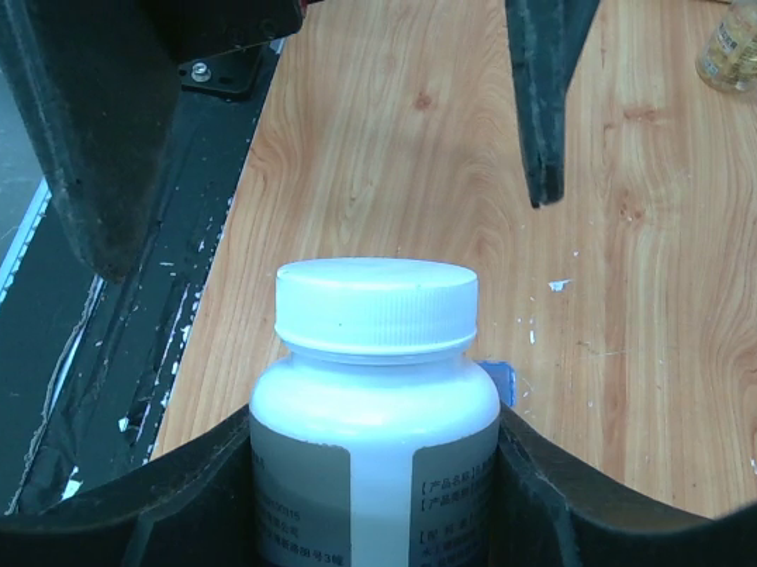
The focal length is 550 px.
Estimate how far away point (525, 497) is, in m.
0.09
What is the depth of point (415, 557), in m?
0.09
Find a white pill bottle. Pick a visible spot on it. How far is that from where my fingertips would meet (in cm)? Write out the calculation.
Where the fingertips would meet: at (378, 406), depth ≈ 14.9 cm
White pill bottle: at (372, 479), depth ≈ 8.8 cm
Forward = object depth - fingertip depth = 8.8 - 14.9 = -6.1 cm
Right of the fingertips ≈ 0.2 cm
Down from the fingertips ≈ 0.4 cm
Total distance = √(forward² + right² + down²) = √((-6.1)² + 0.2² + 0.4²) = 6.1 cm
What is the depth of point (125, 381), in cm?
32.4
